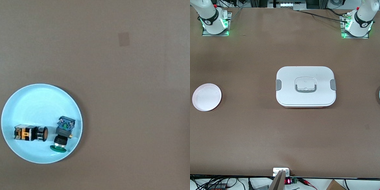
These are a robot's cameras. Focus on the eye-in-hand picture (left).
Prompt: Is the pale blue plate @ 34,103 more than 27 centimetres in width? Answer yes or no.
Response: No

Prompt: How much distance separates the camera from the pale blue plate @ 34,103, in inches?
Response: Somewhere near 22.8 inches.

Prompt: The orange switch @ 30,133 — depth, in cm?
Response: I'd estimate 55.1 centimetres.

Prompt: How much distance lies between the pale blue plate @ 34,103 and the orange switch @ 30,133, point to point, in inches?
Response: About 2.9 inches, straight-line.

